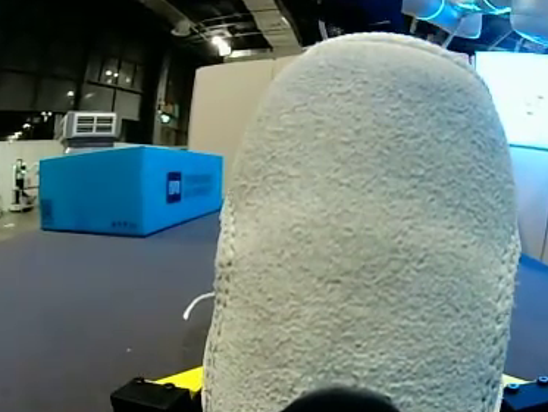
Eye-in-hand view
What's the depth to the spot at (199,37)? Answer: 572.3 cm.
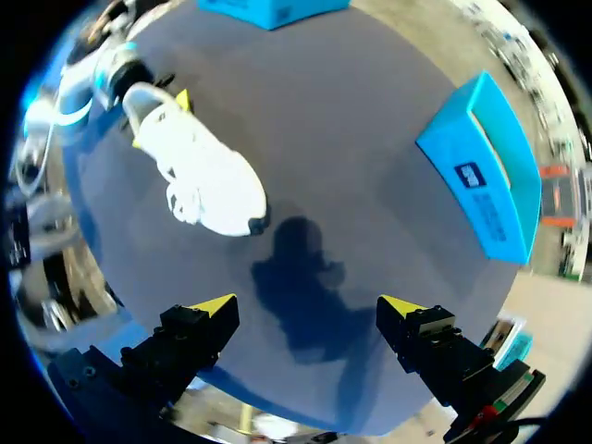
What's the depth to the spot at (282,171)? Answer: 28.0 cm.
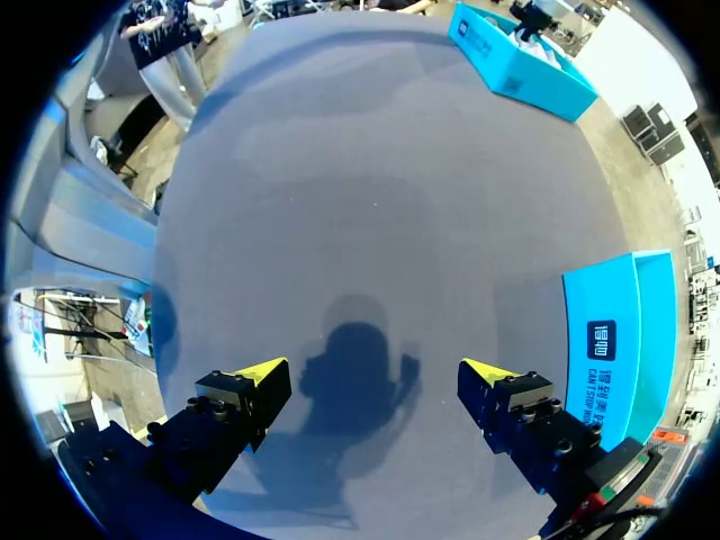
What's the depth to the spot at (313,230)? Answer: 27.5 cm.
